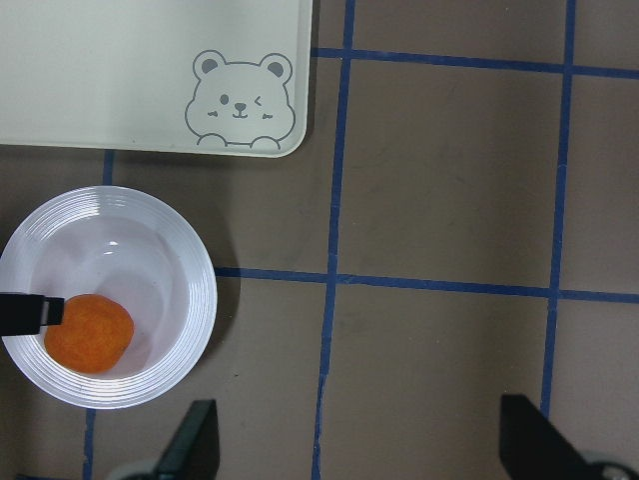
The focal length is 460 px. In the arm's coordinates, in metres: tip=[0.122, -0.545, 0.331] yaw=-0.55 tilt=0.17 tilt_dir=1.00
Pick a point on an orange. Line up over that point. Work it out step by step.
Orange: pixel (94, 335)
Spot straight below the gripper: (333, 312)
Offset right in the image ≈ -0.223 m
Offset up in the image ≈ -0.009 m
Image right, in the arm's axes = (cos(yaw), sin(yaw)) = (cos(-0.55), sin(-0.55)) = (0.853, -0.523)
Image up, in the arm's axes = (-sin(yaw), cos(yaw)) = (0.523, 0.853)
Move = offset right × image right + offset up × image up = -0.223 × (0.853, -0.523) + (-0.009) × (0.523, 0.853) = (-0.195, 0.109) m
Target = tip + move = (0.122, -0.545) + (-0.195, 0.109) = (-0.073, -0.436) m
Length of the move = √((-0.195)² + 0.109²) = 0.223 m
Lined up before moving (within 0.02 m)? 0.223 ≥ 0.02, so no
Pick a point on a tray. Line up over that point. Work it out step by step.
Tray: pixel (161, 75)
Spot straight below the gripper: (333, 312)
Offset right in the image ≈ -0.176 m
Offset up in the image ≈ 0.255 m
Image right, in the arm's axes = (cos(yaw), sin(yaw)) = (cos(-0.55), sin(-0.55)) = (0.853, -0.523)
Image up, in the arm's axes = (-sin(yaw), cos(yaw)) = (0.523, 0.853)
Move = offset right × image right + offset up × image up = -0.176 × (0.853, -0.523) + 0.255 × (0.523, 0.853) = (-0.017, 0.310) m
Target = tip + move = (0.122, -0.545) + (-0.017, 0.310) = (0.105, -0.235) m
Length of the move = √((-0.017)² + 0.310²) = 0.310 m
Lined up before moving (within 0.02 m)? 0.310 ≥ 0.02, so no
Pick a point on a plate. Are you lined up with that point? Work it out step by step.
Plate: pixel (114, 242)
Spot straight below the gripper: (333, 312)
Offset right in the image ≈ -0.226 m
Offset up in the image ≈ 0.080 m
Image right, in the arm's axes = (cos(yaw), sin(yaw)) = (cos(-0.55), sin(-0.55)) = (0.853, -0.523)
Image up, in the arm's axes = (-sin(yaw), cos(yaw)) = (0.523, 0.853)
Move = offset right × image right + offset up × image up = -0.226 × (0.853, -0.523) + 0.080 × (0.523, 0.853) = (-0.151, 0.186) m
Target = tip + move = (0.122, -0.545) + (-0.151, 0.186) = (-0.029, -0.359) m
Length of the move = √((-0.151)² + 0.186²) = 0.240 m
Lined up (within 0.02 m)? 0.240 ≥ 0.02, so no
